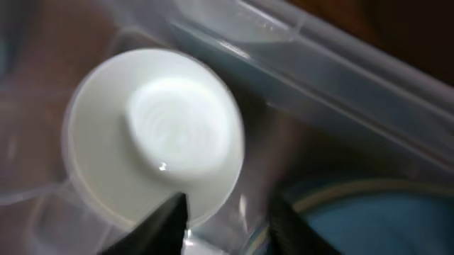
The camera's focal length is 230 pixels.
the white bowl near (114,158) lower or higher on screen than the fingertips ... higher
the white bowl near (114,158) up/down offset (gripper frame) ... 2.5 cm down
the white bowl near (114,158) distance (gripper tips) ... 12.0 cm
